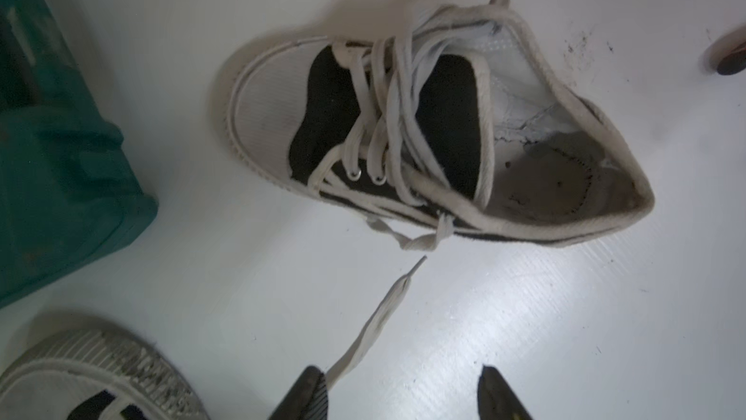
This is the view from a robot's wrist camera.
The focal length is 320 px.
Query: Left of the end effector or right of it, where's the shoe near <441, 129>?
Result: Right, that's it.
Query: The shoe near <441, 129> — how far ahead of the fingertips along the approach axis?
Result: 7.8 centimeters or so.
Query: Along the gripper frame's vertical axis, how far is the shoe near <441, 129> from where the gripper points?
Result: 5.1 centimeters up relative to the gripper axis.
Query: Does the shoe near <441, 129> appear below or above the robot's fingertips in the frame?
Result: The shoe near <441, 129> appears above the robot's fingertips in the frame.
